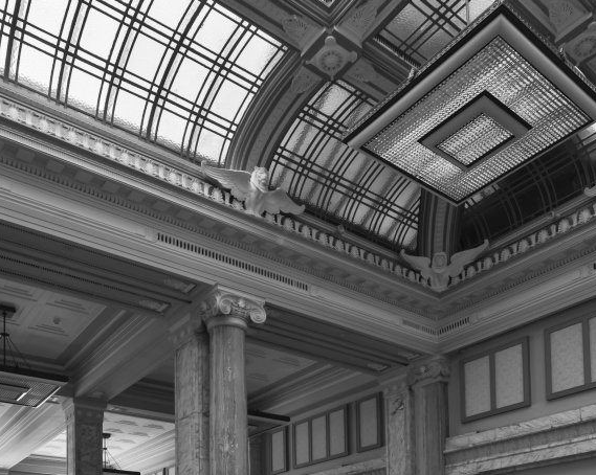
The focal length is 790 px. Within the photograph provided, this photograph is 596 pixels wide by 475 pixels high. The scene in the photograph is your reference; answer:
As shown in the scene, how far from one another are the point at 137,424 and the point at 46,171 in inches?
647

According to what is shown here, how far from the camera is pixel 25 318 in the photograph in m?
16.5

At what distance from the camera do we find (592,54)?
12.9 metres

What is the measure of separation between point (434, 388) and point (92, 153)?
8.96m

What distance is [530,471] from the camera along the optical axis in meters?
14.9

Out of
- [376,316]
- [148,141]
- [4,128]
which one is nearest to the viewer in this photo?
[4,128]

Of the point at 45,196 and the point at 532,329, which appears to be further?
the point at 532,329

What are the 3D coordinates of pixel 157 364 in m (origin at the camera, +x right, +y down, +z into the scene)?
(-3.05, 2.76, 16.93)

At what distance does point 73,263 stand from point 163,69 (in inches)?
137

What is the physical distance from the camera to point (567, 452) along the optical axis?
45.9 feet

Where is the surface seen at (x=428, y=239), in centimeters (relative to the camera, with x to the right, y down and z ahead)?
(277, 5, 1708)

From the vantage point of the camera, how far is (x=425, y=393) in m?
16.8

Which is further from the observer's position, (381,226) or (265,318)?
(381,226)

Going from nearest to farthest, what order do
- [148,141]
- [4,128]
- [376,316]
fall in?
[4,128] < [148,141] < [376,316]

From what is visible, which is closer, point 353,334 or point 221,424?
point 221,424

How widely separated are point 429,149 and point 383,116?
1108 millimetres

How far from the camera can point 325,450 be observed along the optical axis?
20.7 meters

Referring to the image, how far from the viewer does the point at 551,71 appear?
31.9 ft

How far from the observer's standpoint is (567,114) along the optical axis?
1077 centimetres

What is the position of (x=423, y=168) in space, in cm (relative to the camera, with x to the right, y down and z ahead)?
(188, -102, 1216)

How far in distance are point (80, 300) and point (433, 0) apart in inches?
343

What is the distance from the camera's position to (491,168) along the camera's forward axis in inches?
480

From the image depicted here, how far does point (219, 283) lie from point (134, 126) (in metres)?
3.00
